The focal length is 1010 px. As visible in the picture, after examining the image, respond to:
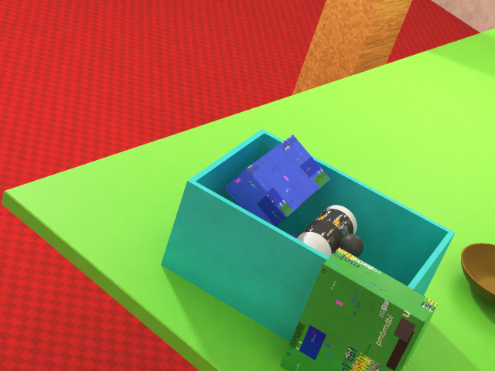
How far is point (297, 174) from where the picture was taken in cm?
165.8

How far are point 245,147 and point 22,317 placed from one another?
3.827 feet

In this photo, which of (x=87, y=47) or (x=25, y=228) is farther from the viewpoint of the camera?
(x=87, y=47)

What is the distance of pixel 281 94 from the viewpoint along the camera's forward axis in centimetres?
416.8

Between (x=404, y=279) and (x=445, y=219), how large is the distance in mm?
347

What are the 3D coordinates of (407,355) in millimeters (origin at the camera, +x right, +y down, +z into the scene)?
(224, 238, 1413)

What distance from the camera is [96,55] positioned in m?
3.98

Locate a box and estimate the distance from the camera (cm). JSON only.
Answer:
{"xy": [278, 182], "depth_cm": 161.0}

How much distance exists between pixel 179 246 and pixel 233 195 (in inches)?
4.71

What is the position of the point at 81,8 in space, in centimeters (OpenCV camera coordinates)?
(-70.7, -75.3, 429.0)

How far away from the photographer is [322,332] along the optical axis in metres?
1.47

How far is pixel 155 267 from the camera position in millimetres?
1642

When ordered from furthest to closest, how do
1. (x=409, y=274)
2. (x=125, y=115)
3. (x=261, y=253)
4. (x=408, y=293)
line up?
(x=125, y=115)
(x=409, y=274)
(x=261, y=253)
(x=408, y=293)

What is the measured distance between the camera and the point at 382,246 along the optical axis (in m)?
1.74

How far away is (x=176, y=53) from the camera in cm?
420.0

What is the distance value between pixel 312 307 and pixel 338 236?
195 millimetres

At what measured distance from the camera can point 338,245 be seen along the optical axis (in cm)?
162.1

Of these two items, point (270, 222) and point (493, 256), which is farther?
point (493, 256)
